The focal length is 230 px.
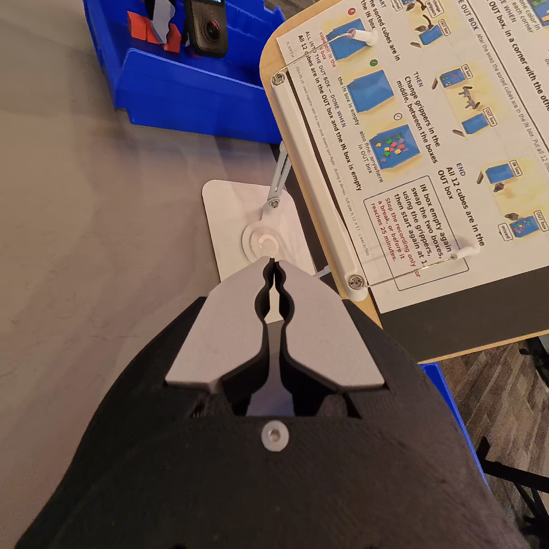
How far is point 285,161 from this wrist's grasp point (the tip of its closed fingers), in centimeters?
19.3

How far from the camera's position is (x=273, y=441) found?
0.054 meters

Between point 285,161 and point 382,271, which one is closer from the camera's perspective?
point 382,271

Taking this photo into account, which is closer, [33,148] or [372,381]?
[372,381]

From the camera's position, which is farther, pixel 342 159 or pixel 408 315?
pixel 342 159

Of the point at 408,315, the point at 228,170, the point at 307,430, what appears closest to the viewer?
the point at 307,430

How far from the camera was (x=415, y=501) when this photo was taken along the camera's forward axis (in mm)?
41

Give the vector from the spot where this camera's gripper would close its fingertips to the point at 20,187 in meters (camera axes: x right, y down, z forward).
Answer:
(-0.255, -0.080, 0.086)

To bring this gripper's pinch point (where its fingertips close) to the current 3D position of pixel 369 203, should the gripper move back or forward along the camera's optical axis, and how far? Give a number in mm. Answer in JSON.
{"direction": "forward", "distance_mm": 52}

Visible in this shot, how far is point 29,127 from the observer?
25.0cm

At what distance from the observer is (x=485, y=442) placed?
1890mm

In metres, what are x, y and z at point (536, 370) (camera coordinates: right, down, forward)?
(3.398, 1.244, 2.986)

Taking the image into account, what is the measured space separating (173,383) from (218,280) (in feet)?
0.817

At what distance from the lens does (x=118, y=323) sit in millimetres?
238

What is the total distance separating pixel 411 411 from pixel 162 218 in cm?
31.4

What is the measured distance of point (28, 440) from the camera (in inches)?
7.25

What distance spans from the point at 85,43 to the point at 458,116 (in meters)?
0.463

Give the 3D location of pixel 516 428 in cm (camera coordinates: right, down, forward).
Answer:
(237.8, 151.4, 226.0)

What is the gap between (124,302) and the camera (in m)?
0.246

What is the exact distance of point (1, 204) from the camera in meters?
0.220

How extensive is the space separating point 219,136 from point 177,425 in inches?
16.86

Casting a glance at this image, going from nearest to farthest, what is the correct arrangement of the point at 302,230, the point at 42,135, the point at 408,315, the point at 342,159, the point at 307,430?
the point at 307,430
the point at 408,315
the point at 342,159
the point at 42,135
the point at 302,230

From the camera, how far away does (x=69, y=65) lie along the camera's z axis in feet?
0.962

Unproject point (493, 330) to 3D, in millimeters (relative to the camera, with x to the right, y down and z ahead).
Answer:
(161, 41, 169)

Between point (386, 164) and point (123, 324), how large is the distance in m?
0.295

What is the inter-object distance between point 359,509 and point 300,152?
0.679 ft

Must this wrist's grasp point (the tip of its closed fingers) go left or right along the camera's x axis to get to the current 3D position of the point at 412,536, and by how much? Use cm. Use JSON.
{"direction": "right", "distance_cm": 2.2}
